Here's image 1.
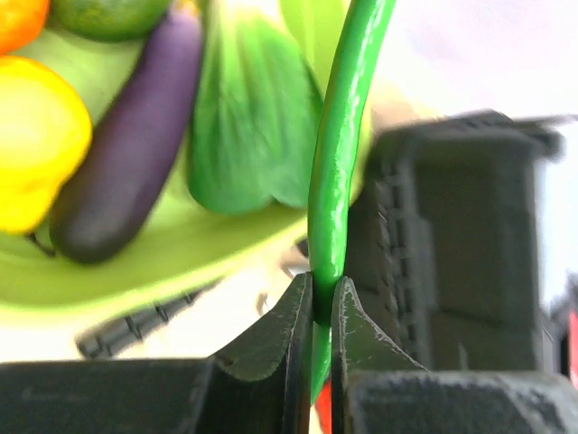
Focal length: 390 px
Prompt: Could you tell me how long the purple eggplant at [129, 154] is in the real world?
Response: I make the purple eggplant at [129, 154] about 16.5 centimetres.

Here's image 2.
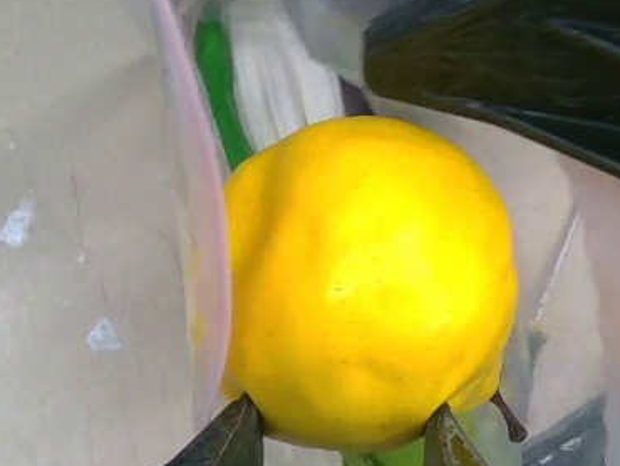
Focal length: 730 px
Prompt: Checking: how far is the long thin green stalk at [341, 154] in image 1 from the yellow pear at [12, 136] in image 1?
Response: About 16.3 centimetres.

